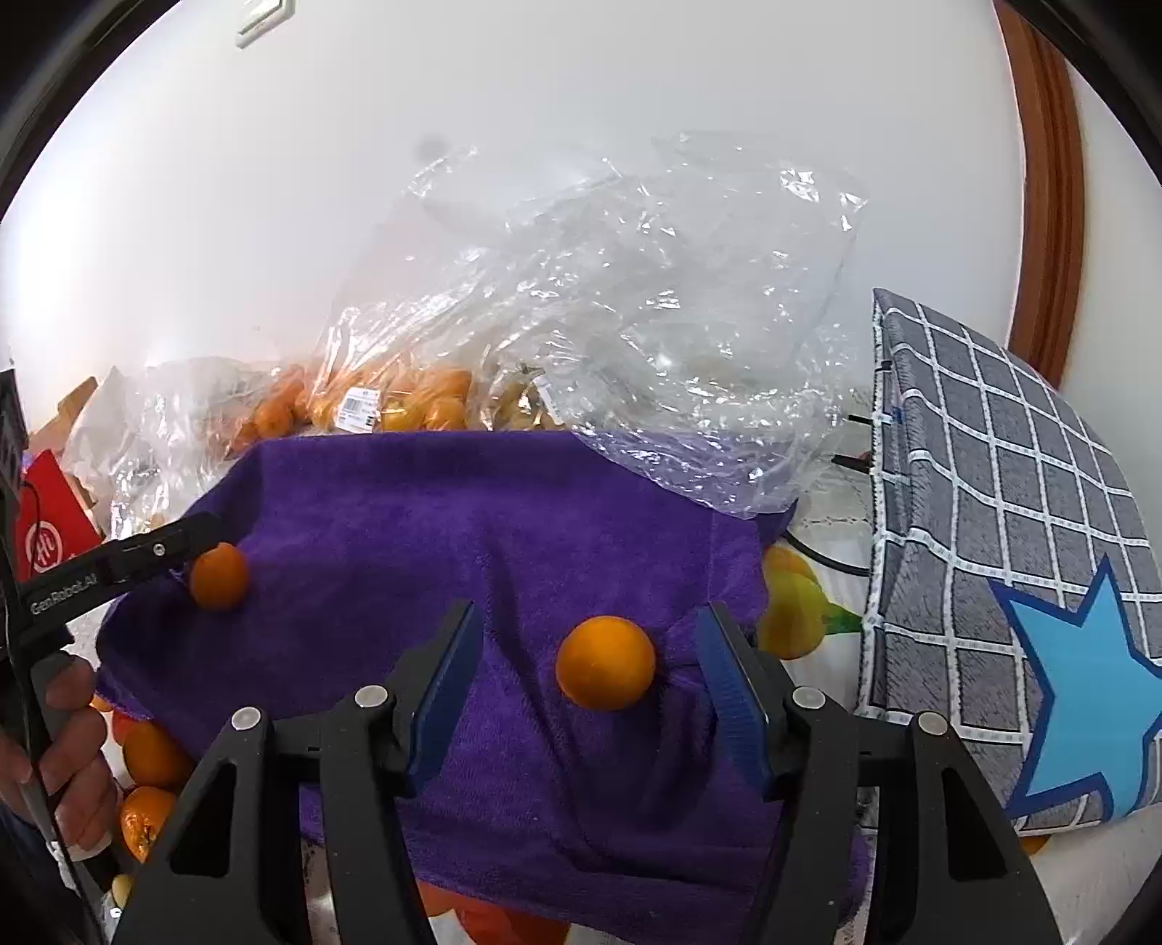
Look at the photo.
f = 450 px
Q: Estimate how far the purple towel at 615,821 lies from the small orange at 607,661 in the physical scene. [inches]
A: Roughly 2.1 inches.
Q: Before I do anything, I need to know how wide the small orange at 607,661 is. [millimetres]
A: Roughly 34 millimetres.
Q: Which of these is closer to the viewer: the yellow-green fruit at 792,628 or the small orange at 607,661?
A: The small orange.
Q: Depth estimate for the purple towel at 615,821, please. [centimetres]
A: Roughly 11.2 centimetres.
